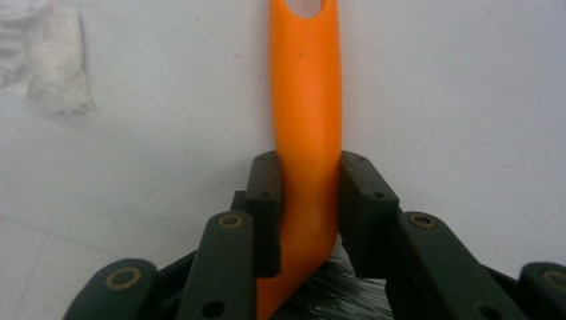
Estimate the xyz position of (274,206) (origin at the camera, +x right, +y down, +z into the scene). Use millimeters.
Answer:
(-2, 11, 69)

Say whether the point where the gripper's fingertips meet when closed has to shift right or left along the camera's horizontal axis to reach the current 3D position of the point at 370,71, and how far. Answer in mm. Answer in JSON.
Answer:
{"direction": "right", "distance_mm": 25}

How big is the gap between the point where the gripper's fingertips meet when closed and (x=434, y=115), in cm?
5.6

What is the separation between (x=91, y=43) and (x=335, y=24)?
0.090 m

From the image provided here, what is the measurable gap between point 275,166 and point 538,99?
4.38 inches

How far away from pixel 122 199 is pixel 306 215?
2.74 inches

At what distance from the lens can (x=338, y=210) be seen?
8.9 cm

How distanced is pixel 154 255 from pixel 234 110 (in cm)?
6.2

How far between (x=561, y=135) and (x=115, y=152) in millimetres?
173

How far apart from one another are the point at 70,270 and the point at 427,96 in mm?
149

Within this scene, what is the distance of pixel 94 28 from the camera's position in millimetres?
108

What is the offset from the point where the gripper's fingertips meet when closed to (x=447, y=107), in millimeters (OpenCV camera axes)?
(56, -27, 1)

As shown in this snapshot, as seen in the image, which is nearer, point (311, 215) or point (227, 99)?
point (311, 215)

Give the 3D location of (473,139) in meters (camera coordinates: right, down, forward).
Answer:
(0.075, -0.008, 0.113)

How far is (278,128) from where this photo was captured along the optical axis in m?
0.089

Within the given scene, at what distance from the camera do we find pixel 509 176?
113 mm

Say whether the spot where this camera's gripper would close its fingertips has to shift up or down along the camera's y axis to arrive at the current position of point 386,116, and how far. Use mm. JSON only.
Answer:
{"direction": "up", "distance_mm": 23}

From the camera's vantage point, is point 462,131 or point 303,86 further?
point 462,131

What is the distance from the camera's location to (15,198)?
0.105 m

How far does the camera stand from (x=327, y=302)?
0.094m

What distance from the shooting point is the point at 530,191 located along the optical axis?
113mm

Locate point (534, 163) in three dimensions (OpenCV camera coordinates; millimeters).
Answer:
(100, 1, 114)

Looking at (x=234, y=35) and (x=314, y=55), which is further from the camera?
(x=234, y=35)

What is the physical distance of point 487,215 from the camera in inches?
4.44

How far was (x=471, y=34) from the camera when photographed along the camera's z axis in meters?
0.114
